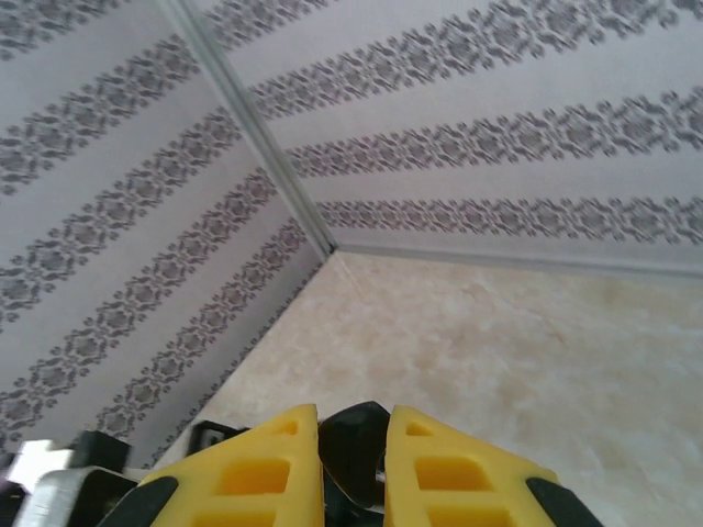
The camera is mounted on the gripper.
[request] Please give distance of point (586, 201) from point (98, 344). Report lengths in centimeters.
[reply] The direct distance between point (586, 201) and point (98, 344) works out to 76.9 cm.
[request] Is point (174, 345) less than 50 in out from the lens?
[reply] Yes
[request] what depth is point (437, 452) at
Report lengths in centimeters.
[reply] Measured from the camera, point (437, 452) is 7.1 cm away.
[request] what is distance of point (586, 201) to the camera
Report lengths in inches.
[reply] The distance from the camera to point (586, 201) is 22.7 in.
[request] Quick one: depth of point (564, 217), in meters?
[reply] Point (564, 217) lies at roughly 0.613 m from the camera.
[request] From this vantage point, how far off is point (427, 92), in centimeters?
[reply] The distance between the lens and point (427, 92) is 59.9 cm.
